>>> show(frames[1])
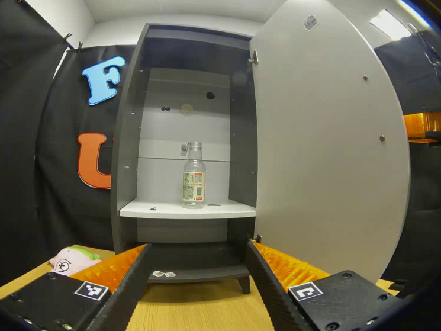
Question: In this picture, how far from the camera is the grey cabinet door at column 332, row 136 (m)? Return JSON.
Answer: {"value_m": 0.265}

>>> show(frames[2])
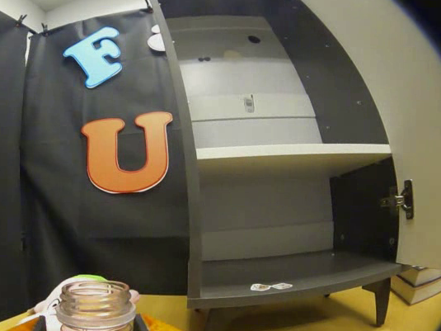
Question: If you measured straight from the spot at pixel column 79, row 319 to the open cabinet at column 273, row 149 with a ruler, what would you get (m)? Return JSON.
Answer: {"value_m": 0.287}

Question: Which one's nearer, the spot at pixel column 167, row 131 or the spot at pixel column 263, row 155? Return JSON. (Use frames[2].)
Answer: {"value": "spot at pixel column 263, row 155"}

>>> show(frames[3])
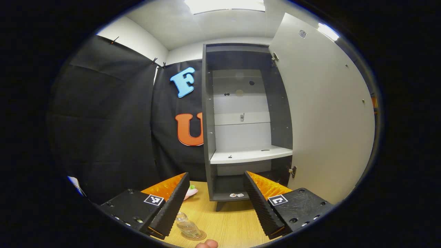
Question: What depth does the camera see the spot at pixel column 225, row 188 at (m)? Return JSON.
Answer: {"value_m": 0.421}

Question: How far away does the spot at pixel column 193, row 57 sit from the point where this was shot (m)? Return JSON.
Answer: {"value_m": 1.411}

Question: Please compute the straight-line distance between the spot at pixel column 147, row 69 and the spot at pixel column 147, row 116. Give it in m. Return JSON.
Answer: {"value_m": 0.533}

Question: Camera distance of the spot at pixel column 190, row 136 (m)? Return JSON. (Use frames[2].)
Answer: {"value_m": 0.326}

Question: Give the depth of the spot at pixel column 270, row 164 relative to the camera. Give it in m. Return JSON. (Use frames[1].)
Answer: {"value_m": 0.440}

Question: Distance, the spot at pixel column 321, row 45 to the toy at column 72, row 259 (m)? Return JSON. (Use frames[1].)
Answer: {"value_m": 0.879}

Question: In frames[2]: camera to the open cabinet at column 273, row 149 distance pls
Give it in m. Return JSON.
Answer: {"value_m": 0.325}

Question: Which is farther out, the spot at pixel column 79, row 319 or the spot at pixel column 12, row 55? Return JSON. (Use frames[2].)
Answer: {"value": "spot at pixel column 12, row 55"}

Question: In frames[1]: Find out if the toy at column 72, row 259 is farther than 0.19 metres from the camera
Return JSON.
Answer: {"value": true}

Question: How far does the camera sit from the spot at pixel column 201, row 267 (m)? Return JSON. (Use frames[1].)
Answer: {"value_m": 0.433}

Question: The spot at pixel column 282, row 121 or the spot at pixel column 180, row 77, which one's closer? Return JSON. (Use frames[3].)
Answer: {"value": "spot at pixel column 282, row 121"}

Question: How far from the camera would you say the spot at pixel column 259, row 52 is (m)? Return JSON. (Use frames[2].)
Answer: {"value_m": 0.713}

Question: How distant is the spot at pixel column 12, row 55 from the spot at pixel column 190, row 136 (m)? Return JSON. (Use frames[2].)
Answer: {"value_m": 0.971}

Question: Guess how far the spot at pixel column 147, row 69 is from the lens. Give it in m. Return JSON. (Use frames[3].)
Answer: {"value_m": 0.757}

